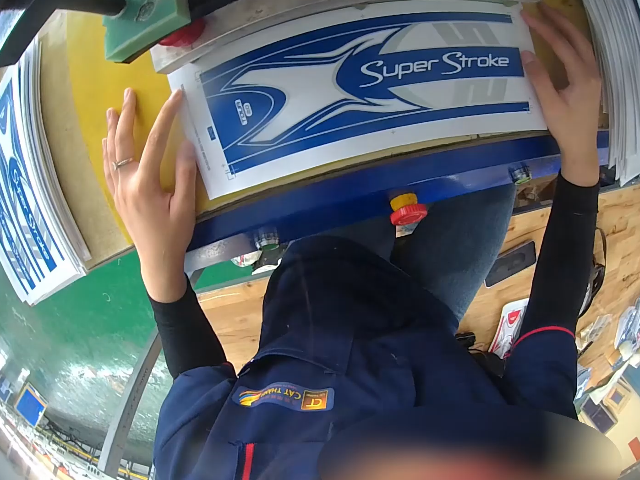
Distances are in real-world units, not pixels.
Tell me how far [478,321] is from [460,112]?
66.6 centimetres

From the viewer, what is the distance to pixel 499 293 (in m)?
0.62

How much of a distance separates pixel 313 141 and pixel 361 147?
0.04 metres

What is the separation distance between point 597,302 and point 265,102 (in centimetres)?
122.0

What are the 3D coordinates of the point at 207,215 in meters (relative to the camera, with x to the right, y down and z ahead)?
(-0.106, -0.023, 0.249)

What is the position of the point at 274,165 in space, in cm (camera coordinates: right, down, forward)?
(-3.7, -5.9, 21.6)

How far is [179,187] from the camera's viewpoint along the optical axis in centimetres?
20.5

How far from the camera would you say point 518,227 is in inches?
21.07

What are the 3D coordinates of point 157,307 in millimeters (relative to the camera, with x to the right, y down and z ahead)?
(-176, 68, 258)

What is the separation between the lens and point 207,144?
20.9 cm

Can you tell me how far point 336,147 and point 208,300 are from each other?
53.8cm

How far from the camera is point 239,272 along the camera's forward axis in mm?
1498

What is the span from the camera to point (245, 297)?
617mm

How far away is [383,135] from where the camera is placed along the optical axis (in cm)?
20.5

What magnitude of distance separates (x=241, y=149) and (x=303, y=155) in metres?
0.05

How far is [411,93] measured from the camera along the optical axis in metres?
0.19

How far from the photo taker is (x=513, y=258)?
1.810ft

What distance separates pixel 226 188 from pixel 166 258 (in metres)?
0.08
